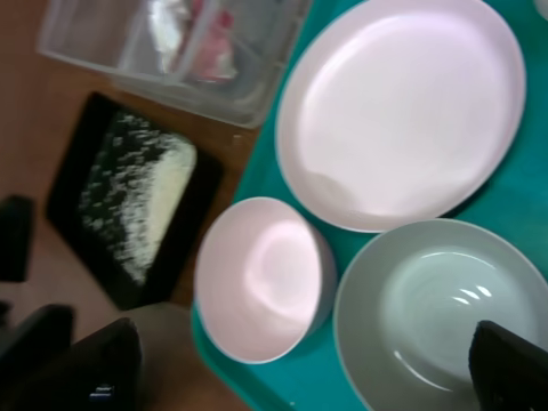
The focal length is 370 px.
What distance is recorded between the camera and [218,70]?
31.1cm

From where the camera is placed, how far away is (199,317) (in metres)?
0.354

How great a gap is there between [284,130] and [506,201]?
18.1 cm

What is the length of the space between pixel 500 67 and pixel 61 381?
0.889 ft

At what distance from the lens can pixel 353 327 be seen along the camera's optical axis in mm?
232

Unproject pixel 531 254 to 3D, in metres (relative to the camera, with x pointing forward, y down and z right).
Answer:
(0.209, 0.029, 0.154)

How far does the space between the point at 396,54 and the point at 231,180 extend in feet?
0.637

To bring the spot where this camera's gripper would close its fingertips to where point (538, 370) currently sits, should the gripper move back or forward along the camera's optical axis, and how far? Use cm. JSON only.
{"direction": "back", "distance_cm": 3.0}

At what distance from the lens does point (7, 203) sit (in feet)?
0.819

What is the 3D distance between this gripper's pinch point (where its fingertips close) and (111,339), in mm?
45

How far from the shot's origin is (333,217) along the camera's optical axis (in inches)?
10.96

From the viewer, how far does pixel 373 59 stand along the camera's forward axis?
295 mm

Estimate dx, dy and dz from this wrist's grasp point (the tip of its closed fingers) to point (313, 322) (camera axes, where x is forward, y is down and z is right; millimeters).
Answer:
(147, 42, 19)

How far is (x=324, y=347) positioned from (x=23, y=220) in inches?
8.99

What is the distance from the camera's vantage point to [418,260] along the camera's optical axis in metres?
0.240

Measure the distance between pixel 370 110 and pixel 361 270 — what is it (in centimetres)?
13.4

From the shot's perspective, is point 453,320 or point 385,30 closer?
point 453,320

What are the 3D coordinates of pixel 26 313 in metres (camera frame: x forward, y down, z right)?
(0.608, 0.169, -0.385)

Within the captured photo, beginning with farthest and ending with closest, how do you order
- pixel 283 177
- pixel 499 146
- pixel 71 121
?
pixel 71 121 > pixel 283 177 > pixel 499 146

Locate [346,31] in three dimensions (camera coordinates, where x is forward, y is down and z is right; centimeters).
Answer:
(30.2, -14.4, 6.0)

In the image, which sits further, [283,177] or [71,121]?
[71,121]

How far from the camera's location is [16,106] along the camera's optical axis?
72.8 centimetres

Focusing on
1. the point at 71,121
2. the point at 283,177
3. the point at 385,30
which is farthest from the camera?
the point at 71,121

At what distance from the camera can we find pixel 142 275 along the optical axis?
43.7cm

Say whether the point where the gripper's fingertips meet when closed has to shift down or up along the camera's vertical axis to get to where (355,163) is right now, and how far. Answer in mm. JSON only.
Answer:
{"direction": "up", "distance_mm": 68}

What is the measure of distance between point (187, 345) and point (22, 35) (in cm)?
66.5

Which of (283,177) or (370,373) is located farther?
(283,177)
